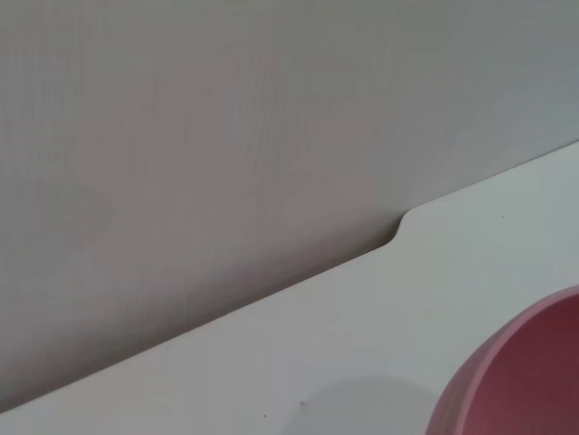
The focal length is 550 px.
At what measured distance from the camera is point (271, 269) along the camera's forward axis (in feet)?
1.38

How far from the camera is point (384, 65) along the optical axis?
13.85 inches

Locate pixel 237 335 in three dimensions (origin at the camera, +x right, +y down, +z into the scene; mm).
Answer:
(-30, 76, 361)

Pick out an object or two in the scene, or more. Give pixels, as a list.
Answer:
- bowl [516, 381]

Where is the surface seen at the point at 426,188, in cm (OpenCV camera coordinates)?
(12.5, -2.8, 48.3)

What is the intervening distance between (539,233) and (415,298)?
0.16m

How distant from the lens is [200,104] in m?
0.29

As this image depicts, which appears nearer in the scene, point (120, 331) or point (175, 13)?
point (175, 13)

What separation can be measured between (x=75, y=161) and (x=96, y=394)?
0.14 meters

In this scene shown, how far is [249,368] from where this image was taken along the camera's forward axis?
1.126 feet

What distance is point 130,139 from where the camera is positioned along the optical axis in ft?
0.90

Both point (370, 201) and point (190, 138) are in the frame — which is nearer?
point (190, 138)

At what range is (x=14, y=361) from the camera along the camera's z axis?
0.33m

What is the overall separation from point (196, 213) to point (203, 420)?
0.391 feet

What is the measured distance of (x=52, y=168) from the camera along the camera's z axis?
261 mm

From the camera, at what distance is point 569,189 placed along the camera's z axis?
54.6cm

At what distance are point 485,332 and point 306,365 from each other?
0.443 feet

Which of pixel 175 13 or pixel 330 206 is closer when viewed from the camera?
pixel 175 13
